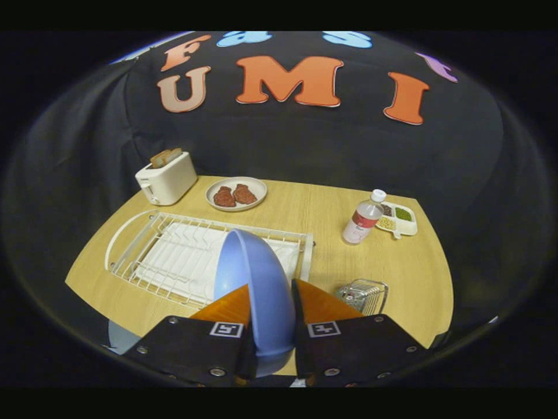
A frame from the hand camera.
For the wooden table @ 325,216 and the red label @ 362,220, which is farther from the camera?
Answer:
wooden table
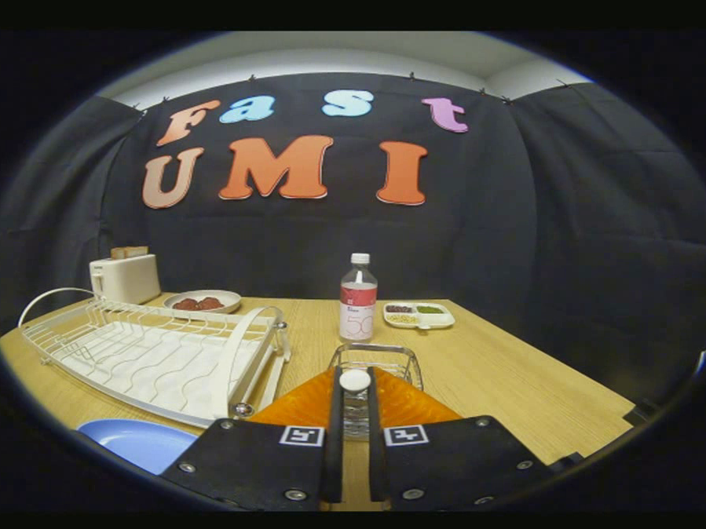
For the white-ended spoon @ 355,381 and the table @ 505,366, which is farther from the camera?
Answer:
table
